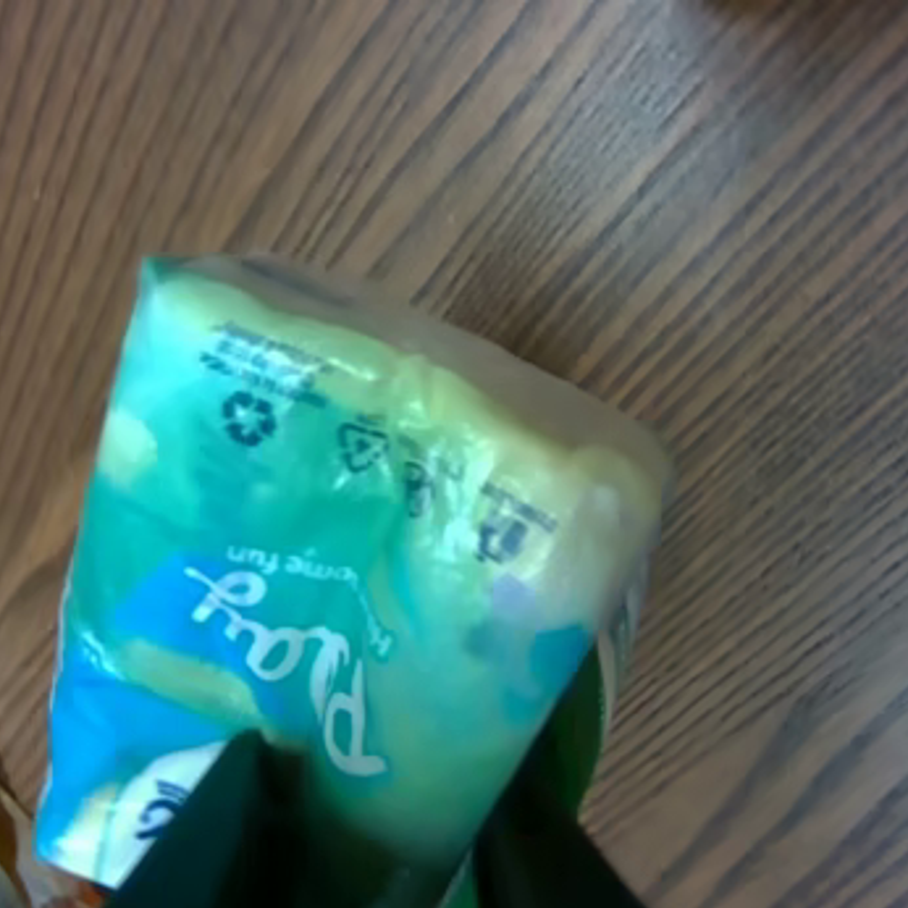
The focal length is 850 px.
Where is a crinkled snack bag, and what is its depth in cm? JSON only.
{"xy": [371, 507], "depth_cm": 7.3}
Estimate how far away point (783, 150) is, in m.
0.149
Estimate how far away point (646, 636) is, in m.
0.181
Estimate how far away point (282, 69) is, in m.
0.178
